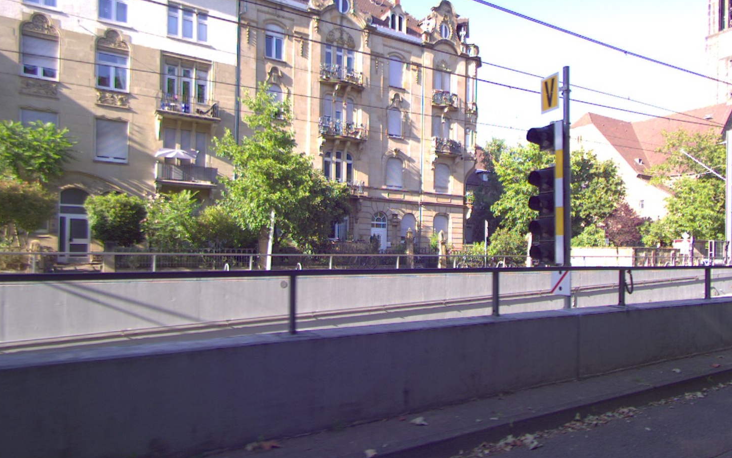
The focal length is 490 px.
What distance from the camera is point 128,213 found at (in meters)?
23.9

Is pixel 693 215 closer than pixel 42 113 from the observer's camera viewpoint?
No

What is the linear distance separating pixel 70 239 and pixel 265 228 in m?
10.1

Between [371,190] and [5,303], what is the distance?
1058 inches

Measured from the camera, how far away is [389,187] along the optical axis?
1404 inches

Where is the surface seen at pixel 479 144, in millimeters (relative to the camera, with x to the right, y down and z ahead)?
(13998, -9902, 60195)

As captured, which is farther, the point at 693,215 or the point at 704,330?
the point at 693,215

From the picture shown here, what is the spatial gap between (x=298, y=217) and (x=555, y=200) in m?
20.0

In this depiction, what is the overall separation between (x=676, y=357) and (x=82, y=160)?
92.1ft

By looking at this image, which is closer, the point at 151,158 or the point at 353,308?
the point at 353,308

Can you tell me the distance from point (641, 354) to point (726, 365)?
1.04 meters

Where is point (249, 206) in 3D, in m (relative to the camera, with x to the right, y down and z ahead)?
(-4.59, -0.86, 20.09)

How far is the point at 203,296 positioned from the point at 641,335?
8.56 meters

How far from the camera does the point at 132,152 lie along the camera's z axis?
27683 mm

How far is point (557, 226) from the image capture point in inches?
208

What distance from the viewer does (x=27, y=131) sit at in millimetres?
24428

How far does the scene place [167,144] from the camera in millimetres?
28777

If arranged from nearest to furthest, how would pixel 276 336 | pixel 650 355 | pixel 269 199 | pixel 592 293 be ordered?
pixel 650 355
pixel 276 336
pixel 592 293
pixel 269 199

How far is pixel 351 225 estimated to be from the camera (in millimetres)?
33892

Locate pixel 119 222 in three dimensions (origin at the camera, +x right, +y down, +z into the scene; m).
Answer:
(-11.23, -0.29, 23.49)

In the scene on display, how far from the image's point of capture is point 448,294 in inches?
556

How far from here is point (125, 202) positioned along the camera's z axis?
24146 mm

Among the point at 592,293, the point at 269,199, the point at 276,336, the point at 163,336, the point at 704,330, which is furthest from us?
the point at 269,199
